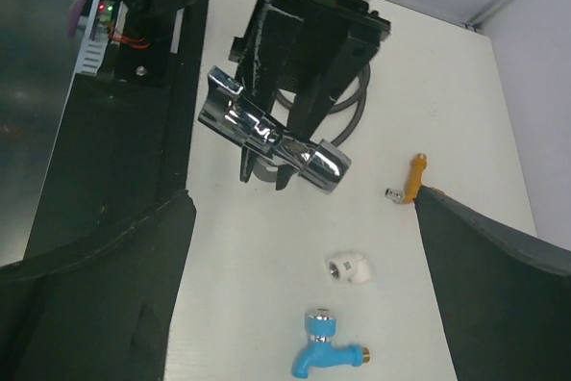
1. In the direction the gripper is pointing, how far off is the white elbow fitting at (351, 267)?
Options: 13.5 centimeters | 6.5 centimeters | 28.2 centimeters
13.5 centimeters
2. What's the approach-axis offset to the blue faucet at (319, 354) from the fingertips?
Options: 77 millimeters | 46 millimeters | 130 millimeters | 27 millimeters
27 millimeters
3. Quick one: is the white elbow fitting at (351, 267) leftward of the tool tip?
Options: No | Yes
No
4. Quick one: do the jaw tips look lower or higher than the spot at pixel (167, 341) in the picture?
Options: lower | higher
higher
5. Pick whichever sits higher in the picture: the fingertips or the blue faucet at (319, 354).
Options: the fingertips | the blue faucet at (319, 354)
the fingertips
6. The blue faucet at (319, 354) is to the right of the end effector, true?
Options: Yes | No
Yes
